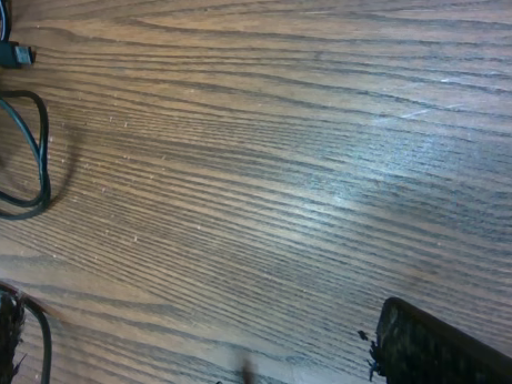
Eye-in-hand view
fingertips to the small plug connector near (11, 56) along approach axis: 20.9 centimeters
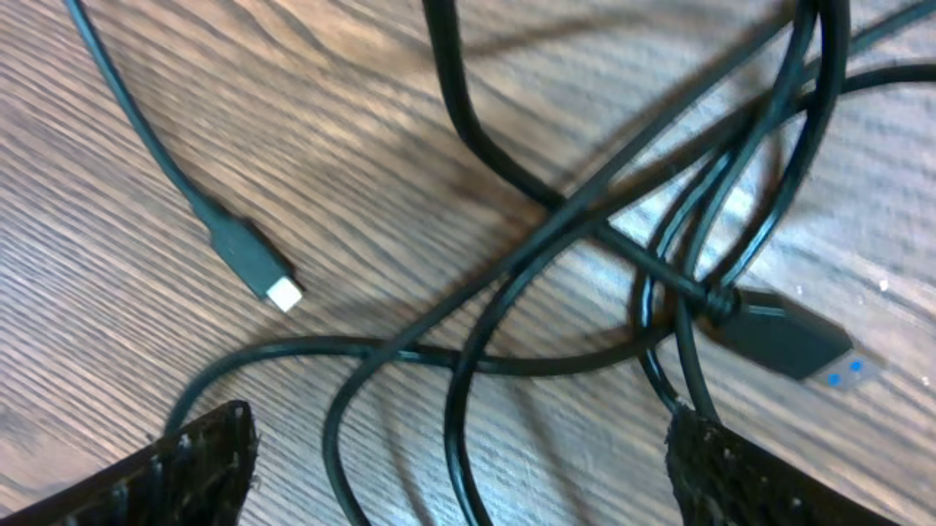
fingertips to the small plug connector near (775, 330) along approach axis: 2.8 centimeters
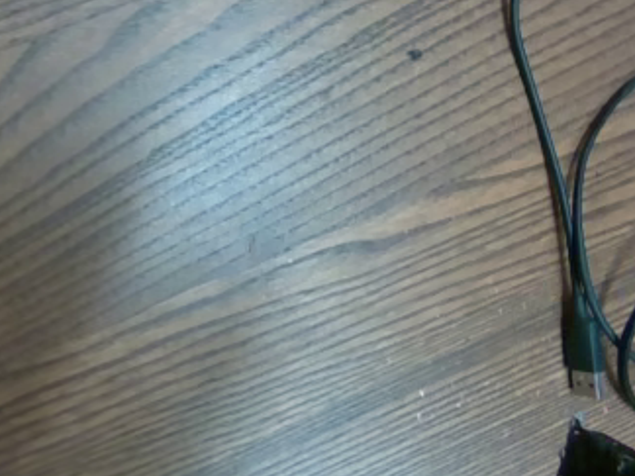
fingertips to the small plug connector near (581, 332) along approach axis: 17.9 centimeters
